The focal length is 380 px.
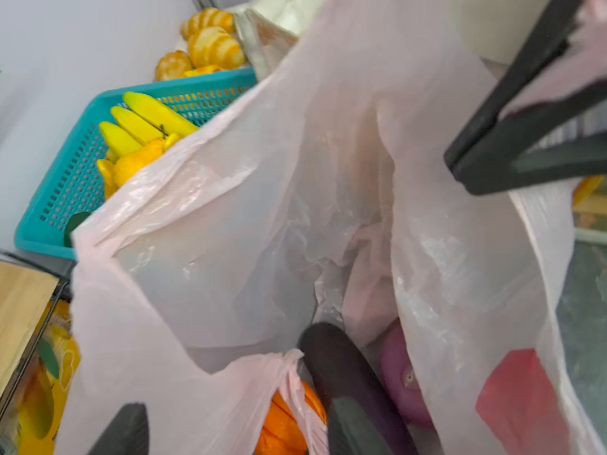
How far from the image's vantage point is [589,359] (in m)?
0.337

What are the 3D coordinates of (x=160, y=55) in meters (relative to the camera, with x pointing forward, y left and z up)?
(0.696, 0.282, 0.318)

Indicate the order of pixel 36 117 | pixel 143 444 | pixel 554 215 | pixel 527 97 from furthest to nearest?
pixel 36 117 > pixel 554 215 > pixel 527 97 > pixel 143 444

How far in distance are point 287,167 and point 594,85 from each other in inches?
5.77

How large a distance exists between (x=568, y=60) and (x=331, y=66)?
0.097 meters

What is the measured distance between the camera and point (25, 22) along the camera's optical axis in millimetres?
463

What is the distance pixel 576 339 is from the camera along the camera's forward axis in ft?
1.128

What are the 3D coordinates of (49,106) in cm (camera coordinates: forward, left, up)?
(51.3, 39.0, 17.3)

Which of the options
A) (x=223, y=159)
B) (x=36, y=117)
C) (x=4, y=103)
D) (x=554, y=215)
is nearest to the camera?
(x=554, y=215)

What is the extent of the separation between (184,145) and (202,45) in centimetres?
54.5

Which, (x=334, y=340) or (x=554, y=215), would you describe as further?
(x=334, y=340)

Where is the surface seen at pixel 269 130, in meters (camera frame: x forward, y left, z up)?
(0.203, 0.020, 0.049)

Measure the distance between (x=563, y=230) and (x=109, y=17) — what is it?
684mm

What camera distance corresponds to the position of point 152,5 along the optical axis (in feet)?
2.163

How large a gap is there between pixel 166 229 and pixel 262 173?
0.064m

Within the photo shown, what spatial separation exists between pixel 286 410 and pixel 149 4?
0.685 meters

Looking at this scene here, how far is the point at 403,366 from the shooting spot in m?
0.346

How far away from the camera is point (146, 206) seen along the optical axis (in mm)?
175

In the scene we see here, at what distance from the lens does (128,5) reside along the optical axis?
2.007 ft

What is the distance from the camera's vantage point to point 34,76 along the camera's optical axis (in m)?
0.487

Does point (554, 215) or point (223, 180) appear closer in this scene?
point (554, 215)

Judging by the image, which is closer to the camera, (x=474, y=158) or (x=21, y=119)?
(x=474, y=158)

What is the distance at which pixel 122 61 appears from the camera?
621 millimetres
